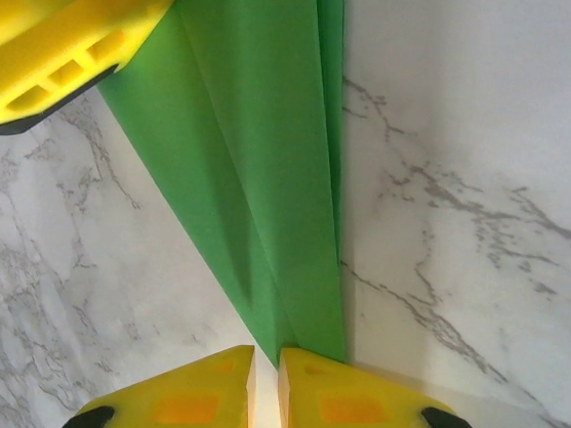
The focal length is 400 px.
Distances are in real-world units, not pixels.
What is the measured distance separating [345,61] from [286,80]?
12 mm

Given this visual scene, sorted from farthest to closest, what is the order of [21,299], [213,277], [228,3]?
1. [21,299]
2. [213,277]
3. [228,3]

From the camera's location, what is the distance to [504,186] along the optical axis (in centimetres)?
6.2

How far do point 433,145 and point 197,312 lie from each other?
0.250ft

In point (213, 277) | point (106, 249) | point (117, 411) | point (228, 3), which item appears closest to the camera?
point (117, 411)

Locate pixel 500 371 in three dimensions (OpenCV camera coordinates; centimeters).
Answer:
(3.5, 2.6, 6.7)

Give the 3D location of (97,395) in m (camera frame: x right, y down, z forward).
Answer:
(-0.075, 0.073, 0.157)

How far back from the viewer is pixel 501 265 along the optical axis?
0.06 metres

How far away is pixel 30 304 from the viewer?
7.25 inches

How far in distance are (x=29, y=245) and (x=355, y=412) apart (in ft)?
0.54

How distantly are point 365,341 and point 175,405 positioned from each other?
3.8cm

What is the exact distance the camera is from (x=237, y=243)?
0.10m

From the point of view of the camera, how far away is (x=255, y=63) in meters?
0.08

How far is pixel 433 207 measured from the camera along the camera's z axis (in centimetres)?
6.9

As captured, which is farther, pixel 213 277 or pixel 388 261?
pixel 213 277

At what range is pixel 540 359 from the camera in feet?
0.21

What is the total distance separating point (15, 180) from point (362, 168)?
16.5cm

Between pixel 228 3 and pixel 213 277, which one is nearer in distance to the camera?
pixel 228 3

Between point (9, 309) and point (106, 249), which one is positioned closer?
point (106, 249)

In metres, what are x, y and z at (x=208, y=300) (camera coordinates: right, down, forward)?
(-0.021, 0.023, 0.107)

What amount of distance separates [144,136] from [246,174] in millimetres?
38

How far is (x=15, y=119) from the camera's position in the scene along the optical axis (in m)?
0.10

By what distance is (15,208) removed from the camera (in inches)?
6.96
